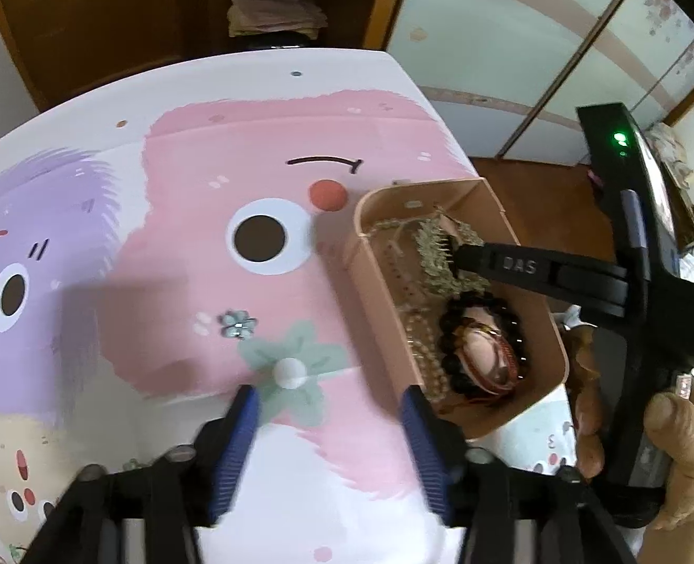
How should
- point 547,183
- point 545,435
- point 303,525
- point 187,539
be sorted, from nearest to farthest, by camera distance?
point 187,539
point 303,525
point 545,435
point 547,183

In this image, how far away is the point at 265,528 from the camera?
0.161m

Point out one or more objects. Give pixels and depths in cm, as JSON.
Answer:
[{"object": "worktop", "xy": [202, 113], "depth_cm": 28.6}]

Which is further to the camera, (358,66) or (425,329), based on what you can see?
(358,66)

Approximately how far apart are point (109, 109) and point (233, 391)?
0.362 m

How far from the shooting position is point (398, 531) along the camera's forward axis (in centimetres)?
17.5

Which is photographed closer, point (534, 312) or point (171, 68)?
point (534, 312)

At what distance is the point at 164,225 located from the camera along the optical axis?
0.229 meters

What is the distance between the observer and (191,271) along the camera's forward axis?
22.0cm

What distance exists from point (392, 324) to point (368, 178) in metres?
0.154

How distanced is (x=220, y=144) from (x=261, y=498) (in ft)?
0.980

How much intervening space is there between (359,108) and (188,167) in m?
0.195

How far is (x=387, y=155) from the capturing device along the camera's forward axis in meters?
0.304

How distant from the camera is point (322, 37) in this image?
84.4cm

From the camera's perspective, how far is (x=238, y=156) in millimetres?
269

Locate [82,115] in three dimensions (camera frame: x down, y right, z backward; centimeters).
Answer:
(-22.2, -32.2, -26.1)

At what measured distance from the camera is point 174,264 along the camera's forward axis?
0.219 metres

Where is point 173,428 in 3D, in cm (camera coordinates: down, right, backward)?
(9.5, -11.4, -17.5)
